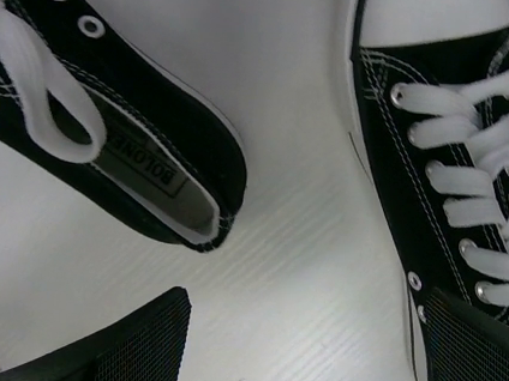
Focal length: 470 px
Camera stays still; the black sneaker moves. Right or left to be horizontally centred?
right
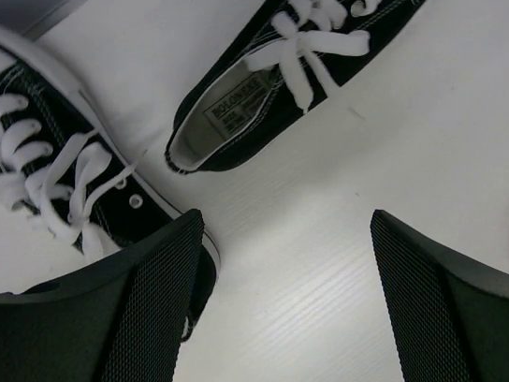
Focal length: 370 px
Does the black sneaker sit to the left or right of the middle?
right
